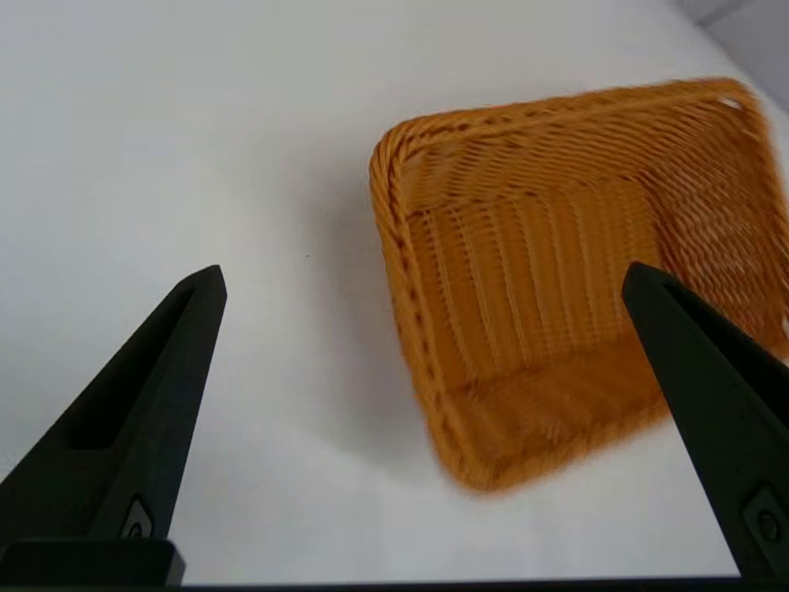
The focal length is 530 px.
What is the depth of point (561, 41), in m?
0.399
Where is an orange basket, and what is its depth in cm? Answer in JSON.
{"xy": [540, 191], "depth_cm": 37.0}
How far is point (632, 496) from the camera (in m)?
0.408
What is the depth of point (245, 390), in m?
0.306
